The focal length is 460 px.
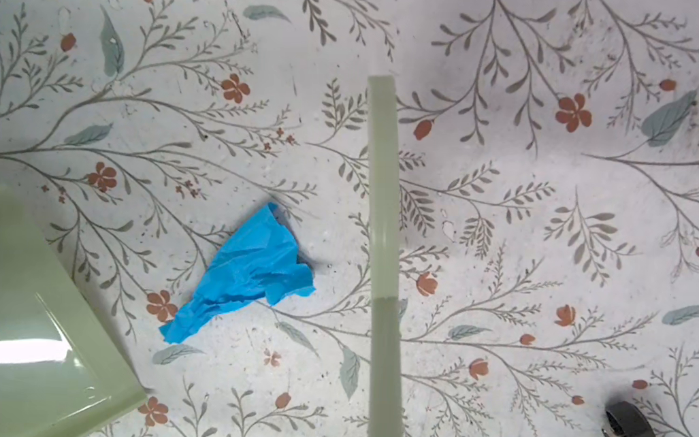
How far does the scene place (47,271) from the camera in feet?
0.898

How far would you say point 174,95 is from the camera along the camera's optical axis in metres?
0.261

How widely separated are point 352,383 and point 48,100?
0.222 metres

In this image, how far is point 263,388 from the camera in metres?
0.273

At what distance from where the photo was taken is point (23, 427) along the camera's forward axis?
27.0 cm

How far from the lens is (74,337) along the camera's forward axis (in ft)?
0.901

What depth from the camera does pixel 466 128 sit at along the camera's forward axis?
0.244 meters

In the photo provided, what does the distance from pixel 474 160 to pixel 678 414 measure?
186 mm

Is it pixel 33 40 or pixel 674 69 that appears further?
pixel 33 40

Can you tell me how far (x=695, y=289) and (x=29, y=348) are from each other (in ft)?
1.228

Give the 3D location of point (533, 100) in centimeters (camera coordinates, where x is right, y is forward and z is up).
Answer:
(9.8, 23.9, 5.8)

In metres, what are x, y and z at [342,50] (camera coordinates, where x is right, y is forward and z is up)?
(-0.002, 0.248, 0.081)

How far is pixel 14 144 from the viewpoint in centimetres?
27.4

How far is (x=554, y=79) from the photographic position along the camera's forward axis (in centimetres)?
23.6

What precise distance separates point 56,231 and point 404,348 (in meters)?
0.208

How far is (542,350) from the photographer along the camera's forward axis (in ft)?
0.824

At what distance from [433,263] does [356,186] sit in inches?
2.30

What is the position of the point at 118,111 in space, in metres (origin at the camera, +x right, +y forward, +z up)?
(-0.124, 0.265, 0.053)

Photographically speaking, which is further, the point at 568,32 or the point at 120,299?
the point at 120,299

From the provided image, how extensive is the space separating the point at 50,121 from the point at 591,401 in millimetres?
339
